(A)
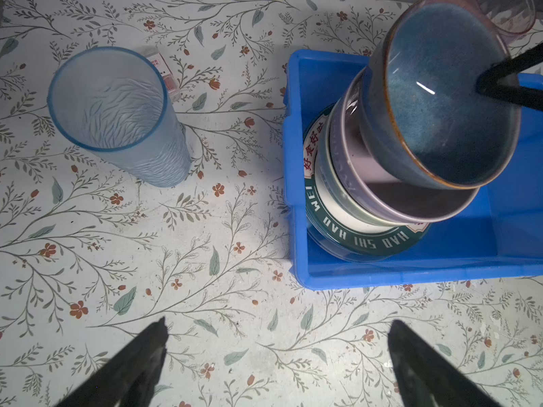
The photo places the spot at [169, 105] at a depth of 7 inches.
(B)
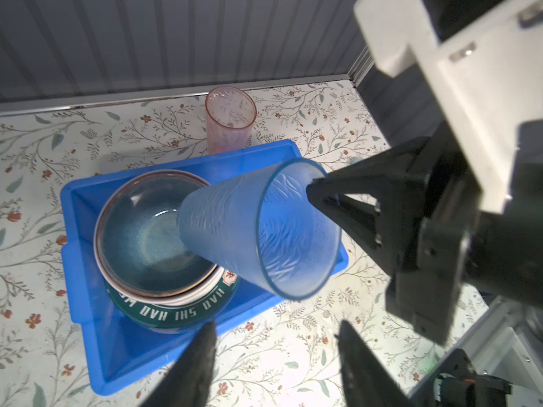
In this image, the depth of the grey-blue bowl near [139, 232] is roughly 12 inches.
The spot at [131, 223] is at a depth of 12 inches.
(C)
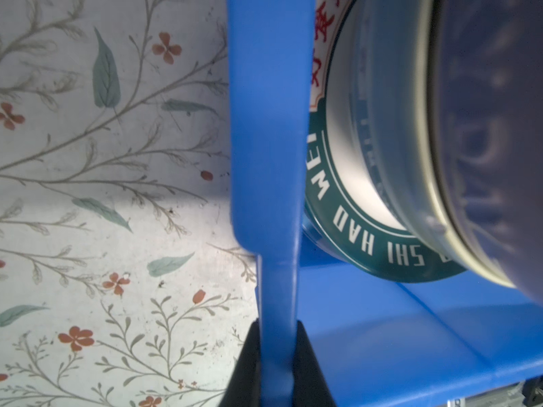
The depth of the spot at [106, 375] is 7 inches.
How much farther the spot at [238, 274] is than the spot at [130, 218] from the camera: 1 inch.
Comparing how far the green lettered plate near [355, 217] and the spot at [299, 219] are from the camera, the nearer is the spot at [299, 219].
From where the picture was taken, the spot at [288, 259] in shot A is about 12 inches away.
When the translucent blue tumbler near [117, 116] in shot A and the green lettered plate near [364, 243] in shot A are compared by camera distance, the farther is the green lettered plate.
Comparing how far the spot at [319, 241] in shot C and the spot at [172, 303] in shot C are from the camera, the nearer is the spot at [319, 241] in shot C.
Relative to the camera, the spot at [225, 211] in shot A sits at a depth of 12 inches.
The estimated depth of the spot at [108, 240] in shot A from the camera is 11 inches.
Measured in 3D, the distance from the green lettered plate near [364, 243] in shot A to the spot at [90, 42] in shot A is 18 inches.
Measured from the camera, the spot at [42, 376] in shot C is 6 inches away.
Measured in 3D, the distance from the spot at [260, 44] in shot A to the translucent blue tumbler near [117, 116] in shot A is 10 inches.
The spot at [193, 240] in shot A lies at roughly 12 inches from the camera.
